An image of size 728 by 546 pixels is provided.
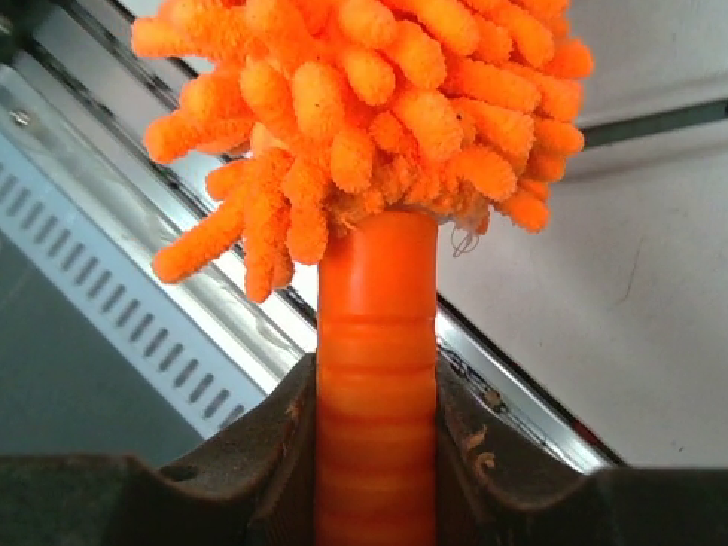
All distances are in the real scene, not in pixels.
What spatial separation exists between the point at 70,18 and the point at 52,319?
0.158 meters

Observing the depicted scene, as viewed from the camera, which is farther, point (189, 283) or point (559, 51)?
point (189, 283)

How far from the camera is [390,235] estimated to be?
112mm

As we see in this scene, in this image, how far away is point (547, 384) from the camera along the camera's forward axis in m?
0.262

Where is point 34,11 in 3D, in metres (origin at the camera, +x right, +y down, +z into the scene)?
(-0.170, -0.135, 0.315)

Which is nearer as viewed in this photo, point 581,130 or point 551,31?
point 551,31

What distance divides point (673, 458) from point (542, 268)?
102mm

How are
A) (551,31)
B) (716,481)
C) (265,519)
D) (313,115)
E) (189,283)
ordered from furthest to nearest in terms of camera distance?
(189,283)
(551,31)
(313,115)
(265,519)
(716,481)

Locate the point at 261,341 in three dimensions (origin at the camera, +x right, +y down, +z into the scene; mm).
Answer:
(-50, 34, 290)

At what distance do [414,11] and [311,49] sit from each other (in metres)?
0.020

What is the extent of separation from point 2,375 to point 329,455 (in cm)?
28.2

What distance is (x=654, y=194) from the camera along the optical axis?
0.836ft

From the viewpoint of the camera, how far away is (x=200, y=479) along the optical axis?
0.071 meters

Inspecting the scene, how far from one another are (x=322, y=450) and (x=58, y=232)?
0.859 feet

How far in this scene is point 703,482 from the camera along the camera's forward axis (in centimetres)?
3.3

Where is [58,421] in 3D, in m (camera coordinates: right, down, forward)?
(-0.161, 0.079, 0.312)

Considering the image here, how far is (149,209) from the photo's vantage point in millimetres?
305

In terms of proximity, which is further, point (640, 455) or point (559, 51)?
point (640, 455)

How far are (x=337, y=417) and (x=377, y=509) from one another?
1.8 centimetres

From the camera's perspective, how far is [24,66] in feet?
1.064

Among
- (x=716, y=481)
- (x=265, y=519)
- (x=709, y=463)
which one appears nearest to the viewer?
(x=716, y=481)

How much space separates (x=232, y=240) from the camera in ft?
0.363

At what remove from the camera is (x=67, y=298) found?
0.313 metres
